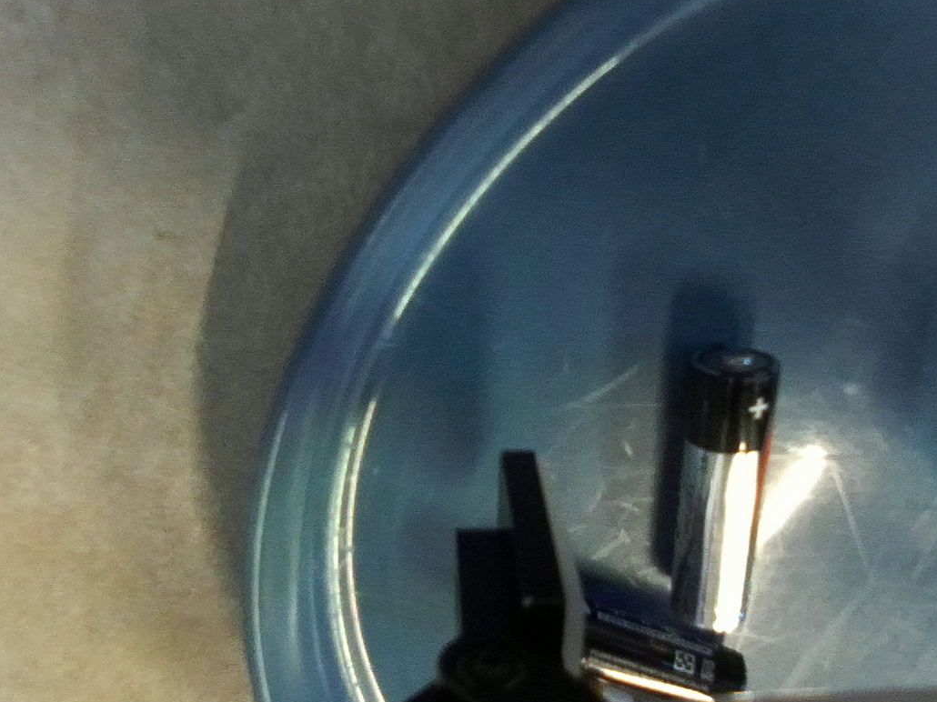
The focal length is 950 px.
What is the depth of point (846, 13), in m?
0.14
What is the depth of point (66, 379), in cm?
16.4
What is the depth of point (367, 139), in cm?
14.7
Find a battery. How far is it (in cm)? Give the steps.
Position in the image: (730, 375)
Endpoints: (679, 484), (760, 494)
Apparent size = sqrt((760 - 679)**2 + (494 - 484)**2) = 82 px
Physical size ~ 1.4 cm
Distance = focal length * physical size / apparent size = 950 * 1.4 / 82 = 16.2 cm
